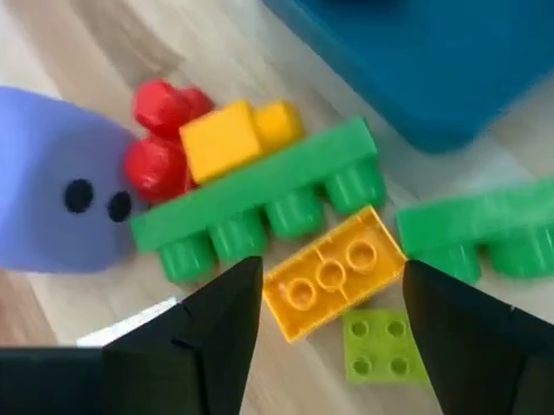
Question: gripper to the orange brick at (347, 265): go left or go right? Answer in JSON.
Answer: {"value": "right"}

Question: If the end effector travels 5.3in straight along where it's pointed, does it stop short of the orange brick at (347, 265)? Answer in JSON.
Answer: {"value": false}

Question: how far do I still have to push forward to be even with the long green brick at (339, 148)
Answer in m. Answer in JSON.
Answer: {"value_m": 0.07}

